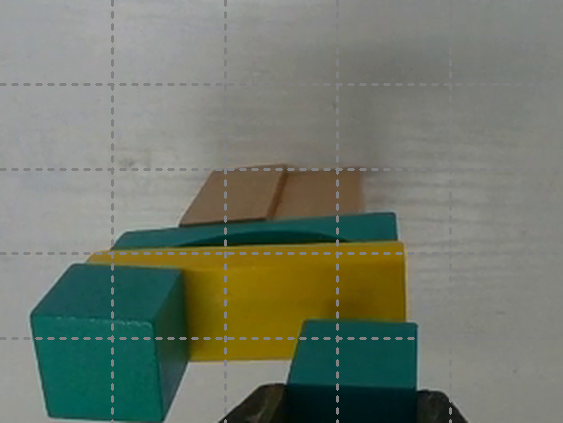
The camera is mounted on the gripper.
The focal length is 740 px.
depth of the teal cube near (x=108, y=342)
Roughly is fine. 6 inches
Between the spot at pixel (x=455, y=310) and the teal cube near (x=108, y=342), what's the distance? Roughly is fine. 6 inches
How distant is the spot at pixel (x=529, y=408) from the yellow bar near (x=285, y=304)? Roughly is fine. 6 inches
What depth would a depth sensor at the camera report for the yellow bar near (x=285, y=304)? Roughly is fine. 7 inches
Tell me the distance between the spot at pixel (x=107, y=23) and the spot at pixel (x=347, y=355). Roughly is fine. 6 inches
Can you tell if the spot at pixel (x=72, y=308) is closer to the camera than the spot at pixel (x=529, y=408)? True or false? true
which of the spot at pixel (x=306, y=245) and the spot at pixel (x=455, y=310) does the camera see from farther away the spot at pixel (x=455, y=310)
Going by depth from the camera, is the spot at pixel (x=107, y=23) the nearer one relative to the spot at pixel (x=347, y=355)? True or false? false
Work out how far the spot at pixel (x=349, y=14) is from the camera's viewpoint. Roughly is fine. 9 inches
